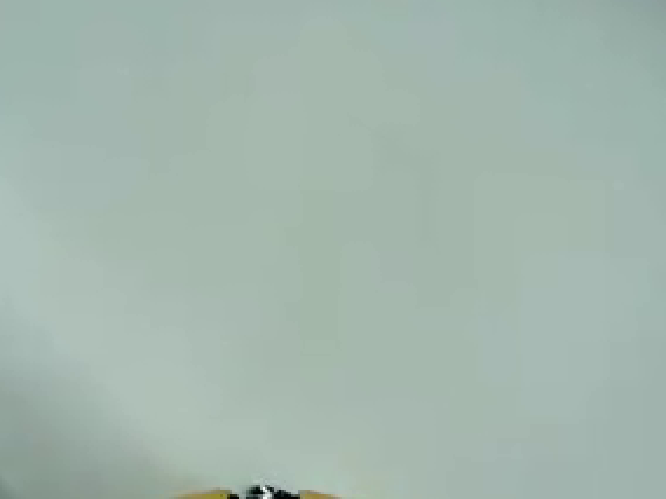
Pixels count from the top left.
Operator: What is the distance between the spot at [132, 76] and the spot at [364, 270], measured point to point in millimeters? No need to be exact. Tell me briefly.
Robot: About 141 mm.
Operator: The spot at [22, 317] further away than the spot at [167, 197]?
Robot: Nope.
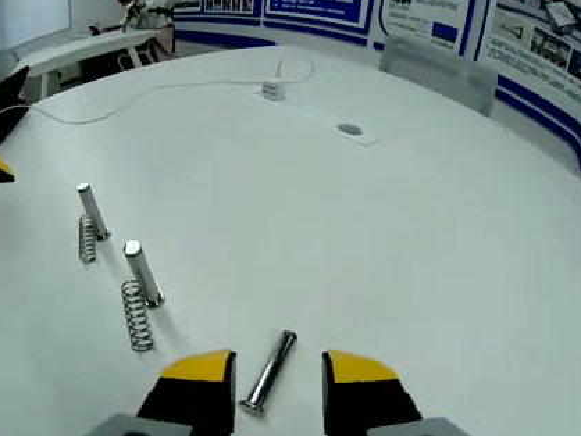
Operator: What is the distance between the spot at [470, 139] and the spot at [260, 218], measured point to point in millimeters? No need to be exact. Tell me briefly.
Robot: About 510 mm.
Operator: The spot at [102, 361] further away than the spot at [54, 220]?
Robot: Nope.
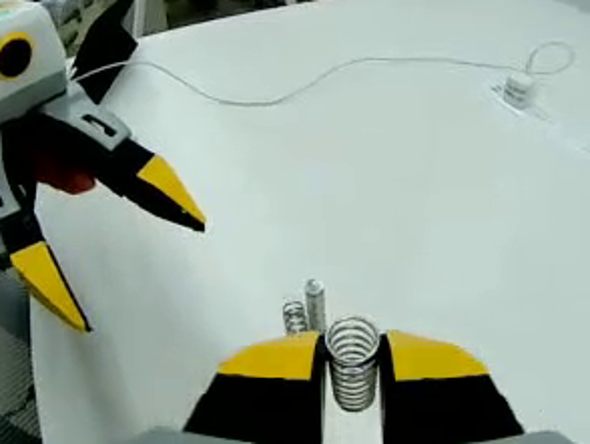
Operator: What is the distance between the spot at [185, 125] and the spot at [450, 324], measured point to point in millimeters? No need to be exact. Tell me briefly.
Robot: About 368 mm.
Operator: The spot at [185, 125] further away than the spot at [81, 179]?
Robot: Yep.
